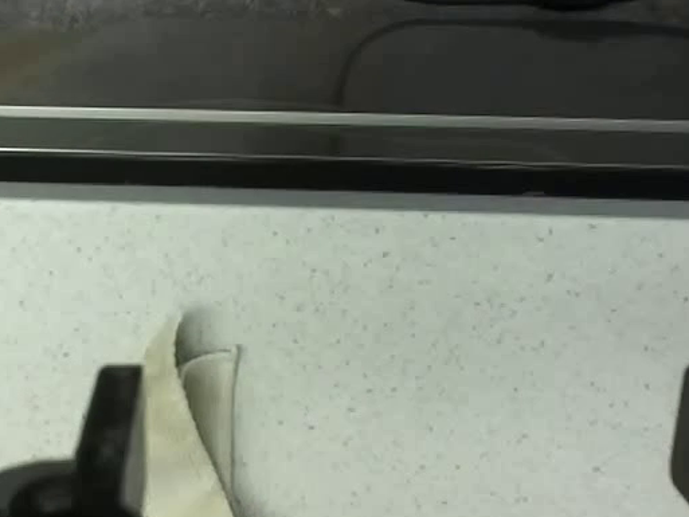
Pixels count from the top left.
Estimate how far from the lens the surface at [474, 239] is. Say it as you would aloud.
Forty centimetres.
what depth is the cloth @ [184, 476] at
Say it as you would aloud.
Forty-two centimetres.
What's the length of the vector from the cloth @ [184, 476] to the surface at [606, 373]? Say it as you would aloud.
Eighteen centimetres.
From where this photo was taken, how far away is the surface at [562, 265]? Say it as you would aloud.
Forty-one centimetres.
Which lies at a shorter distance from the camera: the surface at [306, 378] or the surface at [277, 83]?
The surface at [306, 378].
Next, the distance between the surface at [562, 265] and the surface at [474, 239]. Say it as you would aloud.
Four centimetres.
